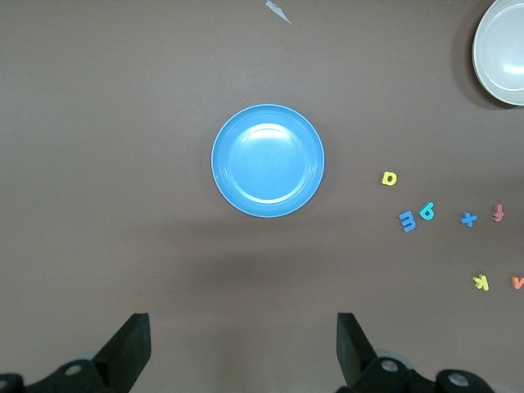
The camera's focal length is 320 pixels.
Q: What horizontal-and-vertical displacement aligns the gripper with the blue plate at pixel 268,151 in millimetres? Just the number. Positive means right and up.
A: +16, +112
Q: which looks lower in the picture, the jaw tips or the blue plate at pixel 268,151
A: the jaw tips
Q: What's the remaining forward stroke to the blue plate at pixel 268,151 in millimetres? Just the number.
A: 415
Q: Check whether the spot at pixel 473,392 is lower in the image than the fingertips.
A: yes
